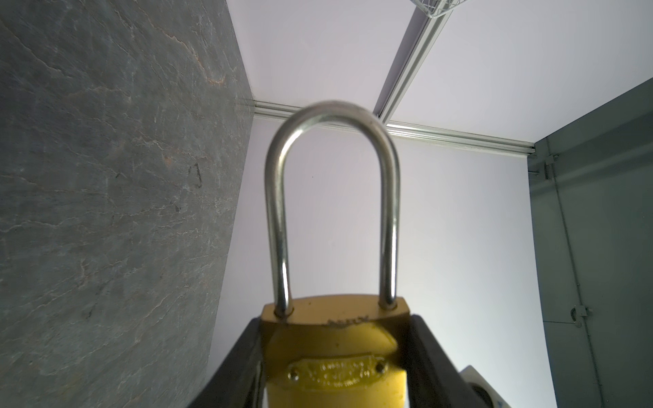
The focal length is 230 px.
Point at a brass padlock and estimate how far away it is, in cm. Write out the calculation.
Pixel: (336, 357)
Edge pixels: (270, 254), (396, 254)
Size in the image = 396 - 270 = 126 px
Real size ~ 4.5 cm
Depth = focal length * real size / size in the image = 230 * 4.5 / 126 = 8.2 cm
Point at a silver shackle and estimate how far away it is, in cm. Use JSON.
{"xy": [332, 116], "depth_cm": 7.2}
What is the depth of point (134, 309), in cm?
25.2
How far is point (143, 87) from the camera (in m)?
0.233
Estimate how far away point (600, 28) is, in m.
0.432
